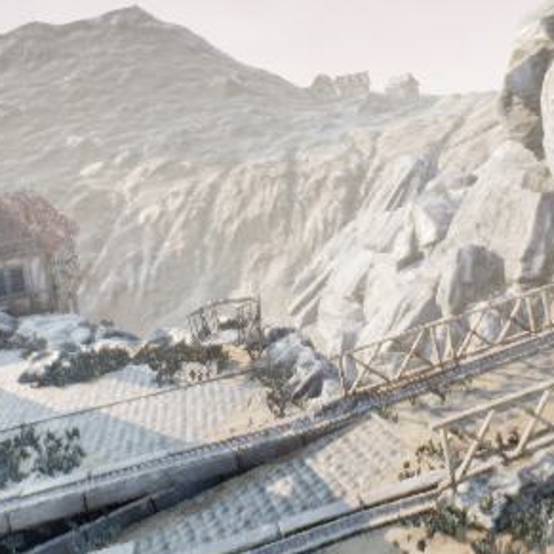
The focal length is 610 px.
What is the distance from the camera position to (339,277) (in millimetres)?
48791

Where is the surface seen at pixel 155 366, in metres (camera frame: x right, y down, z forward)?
(-3.68, 2.52, 19.98)

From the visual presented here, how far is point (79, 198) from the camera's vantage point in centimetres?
7283

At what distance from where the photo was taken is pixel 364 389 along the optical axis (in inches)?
587

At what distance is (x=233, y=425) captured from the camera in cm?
1537

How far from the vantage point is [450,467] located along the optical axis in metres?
10.7

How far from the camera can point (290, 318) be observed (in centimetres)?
5039

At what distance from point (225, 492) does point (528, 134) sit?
101 feet

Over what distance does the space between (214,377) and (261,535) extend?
773cm

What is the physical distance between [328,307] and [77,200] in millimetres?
38462

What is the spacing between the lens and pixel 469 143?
198 ft

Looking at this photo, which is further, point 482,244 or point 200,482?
point 482,244

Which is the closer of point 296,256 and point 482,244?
point 482,244

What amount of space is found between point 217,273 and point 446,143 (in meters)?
29.4

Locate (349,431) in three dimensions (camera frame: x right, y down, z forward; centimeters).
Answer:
(162, 316, 1413)

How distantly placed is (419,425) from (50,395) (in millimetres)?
11723

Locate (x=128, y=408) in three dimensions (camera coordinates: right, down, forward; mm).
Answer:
(-3905, 3279, 17658)

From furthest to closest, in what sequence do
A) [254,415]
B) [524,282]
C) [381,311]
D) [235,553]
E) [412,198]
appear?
[412,198] > [381,311] > [524,282] > [254,415] > [235,553]

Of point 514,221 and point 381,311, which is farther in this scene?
point 381,311

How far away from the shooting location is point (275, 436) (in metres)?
14.4

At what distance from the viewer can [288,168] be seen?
234 ft

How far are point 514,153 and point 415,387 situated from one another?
29298mm

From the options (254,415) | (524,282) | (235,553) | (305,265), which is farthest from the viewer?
(305,265)
